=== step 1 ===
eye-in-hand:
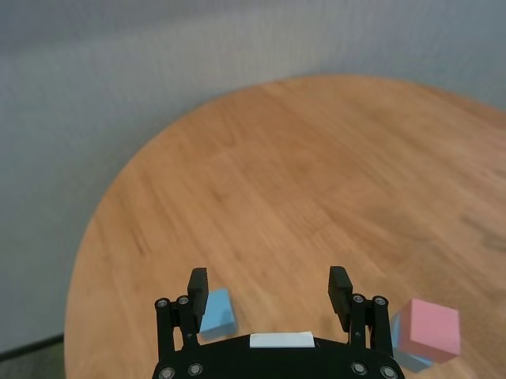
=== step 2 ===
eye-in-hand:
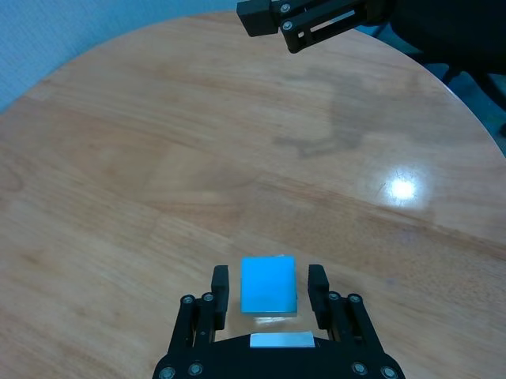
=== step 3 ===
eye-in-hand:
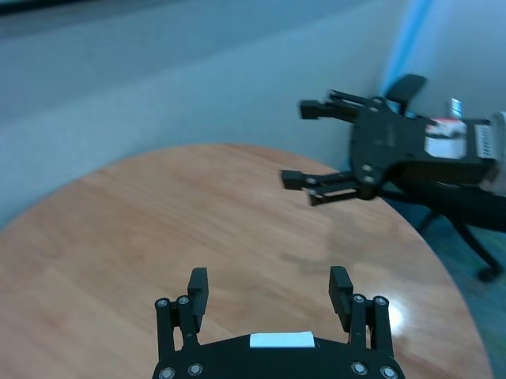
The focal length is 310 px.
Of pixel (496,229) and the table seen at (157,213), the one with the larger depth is pixel (496,229).
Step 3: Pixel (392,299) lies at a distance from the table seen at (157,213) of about 0.32 meters.
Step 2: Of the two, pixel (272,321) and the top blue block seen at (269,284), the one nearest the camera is the top blue block seen at (269,284).
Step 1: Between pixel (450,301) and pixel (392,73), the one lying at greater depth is pixel (392,73).
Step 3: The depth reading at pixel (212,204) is 0.45 meters.
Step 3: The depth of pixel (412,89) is 1.10 meters.
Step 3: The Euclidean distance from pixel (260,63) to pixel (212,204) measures 0.37 meters.
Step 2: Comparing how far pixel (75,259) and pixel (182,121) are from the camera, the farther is pixel (182,121).
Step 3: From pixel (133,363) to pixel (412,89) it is 1.19 meters.
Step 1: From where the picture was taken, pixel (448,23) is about 0.53 meters away.
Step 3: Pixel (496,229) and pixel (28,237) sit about 1.18 meters from each other.
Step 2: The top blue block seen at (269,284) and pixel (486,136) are 0.27 meters apart.
